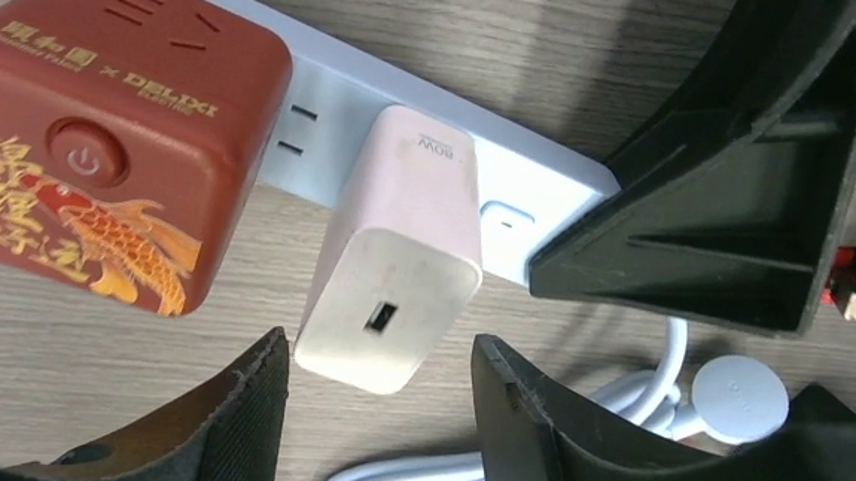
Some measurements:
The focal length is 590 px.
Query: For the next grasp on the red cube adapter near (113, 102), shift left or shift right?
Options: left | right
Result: left
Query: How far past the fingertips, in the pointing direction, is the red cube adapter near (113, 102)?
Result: 13 millimeters
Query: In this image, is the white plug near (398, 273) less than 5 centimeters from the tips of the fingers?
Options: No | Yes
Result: Yes
